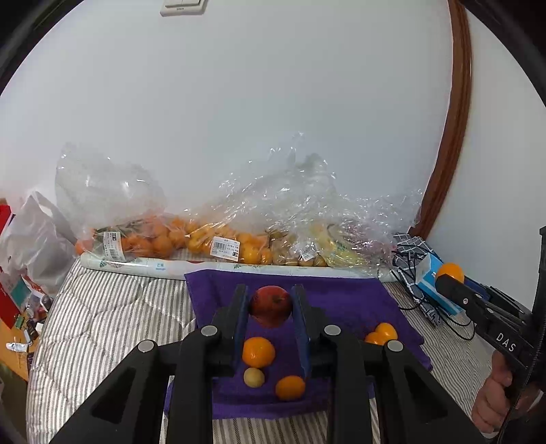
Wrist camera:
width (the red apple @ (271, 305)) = 2.4 cm
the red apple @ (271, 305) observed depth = 10.9 cm
